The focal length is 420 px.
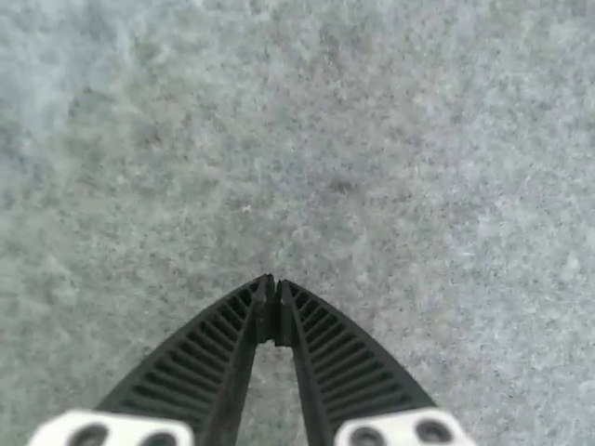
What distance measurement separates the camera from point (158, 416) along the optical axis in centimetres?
7.7

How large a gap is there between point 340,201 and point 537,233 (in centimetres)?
8.6

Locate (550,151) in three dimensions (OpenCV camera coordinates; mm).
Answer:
(108, -27, 178)

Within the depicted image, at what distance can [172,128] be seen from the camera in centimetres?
13.6

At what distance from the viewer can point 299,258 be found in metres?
0.143

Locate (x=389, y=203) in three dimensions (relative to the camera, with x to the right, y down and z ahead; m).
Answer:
(0.035, -0.005, 0.155)

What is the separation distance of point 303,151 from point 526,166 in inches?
3.78

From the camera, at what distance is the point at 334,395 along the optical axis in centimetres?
8.4

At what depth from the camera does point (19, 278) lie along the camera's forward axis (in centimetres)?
12.0

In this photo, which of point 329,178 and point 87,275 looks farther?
point 329,178

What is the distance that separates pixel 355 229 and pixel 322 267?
0.018 m

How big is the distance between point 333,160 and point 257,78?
1.52 inches

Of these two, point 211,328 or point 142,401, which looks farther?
point 211,328

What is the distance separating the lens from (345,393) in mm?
85

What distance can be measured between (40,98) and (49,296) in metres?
0.059

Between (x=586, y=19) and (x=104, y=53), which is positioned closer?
(x=104, y=53)

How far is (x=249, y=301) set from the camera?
120 millimetres

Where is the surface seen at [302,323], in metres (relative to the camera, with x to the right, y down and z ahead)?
(0.002, 0.027, 0.108)

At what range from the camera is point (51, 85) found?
0.128 metres

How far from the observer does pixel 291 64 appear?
14.9 centimetres

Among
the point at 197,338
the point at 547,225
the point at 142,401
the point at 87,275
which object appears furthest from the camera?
the point at 547,225

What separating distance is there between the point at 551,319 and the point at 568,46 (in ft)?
0.392

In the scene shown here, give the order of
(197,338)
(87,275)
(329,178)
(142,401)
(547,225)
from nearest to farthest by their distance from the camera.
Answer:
(142,401)
(197,338)
(87,275)
(329,178)
(547,225)
